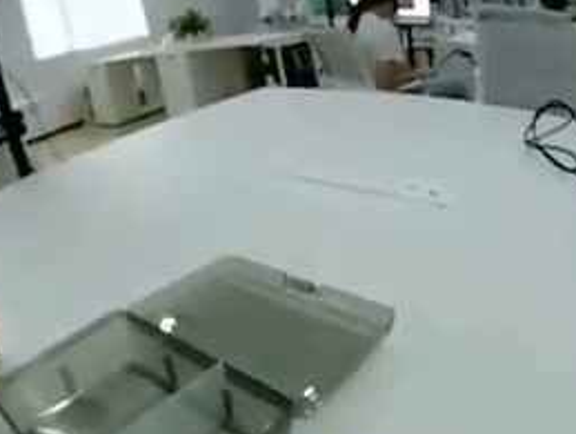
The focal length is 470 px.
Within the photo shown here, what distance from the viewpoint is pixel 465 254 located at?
17.62 inches

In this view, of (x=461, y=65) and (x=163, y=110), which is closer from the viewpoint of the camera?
(x=461, y=65)

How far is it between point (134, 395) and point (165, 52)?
4.137m

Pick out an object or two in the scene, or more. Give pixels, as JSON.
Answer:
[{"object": "box", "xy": [141, 428]}]

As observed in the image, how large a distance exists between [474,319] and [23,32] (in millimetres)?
5391

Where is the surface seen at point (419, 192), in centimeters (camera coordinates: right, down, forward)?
(17.2, -3.3, 59.4)

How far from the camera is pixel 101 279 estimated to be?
45.2 cm

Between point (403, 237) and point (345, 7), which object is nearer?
point (403, 237)

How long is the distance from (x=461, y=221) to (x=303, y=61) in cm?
418.4

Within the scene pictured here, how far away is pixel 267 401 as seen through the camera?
246 mm

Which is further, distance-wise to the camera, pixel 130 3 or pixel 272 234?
pixel 130 3

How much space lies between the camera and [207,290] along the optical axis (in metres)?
0.373

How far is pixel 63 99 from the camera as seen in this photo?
480.2 centimetres

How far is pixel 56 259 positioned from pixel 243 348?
1.024 feet

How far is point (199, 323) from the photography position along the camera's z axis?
1.085ft

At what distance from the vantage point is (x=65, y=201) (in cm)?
67.7

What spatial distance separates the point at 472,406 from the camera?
0.278 metres

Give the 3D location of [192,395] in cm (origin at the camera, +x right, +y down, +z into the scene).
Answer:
(-5.0, 9.9, 24.4)
